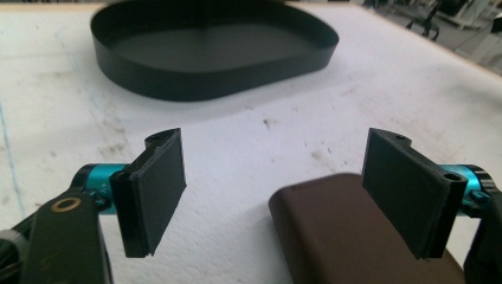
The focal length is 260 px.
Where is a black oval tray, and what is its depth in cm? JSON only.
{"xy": [187, 50], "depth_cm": 28.4}
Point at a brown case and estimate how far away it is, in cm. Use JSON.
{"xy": [346, 249], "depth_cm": 12.5}
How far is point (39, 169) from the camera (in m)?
0.150
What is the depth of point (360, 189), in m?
0.155
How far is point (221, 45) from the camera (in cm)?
31.0
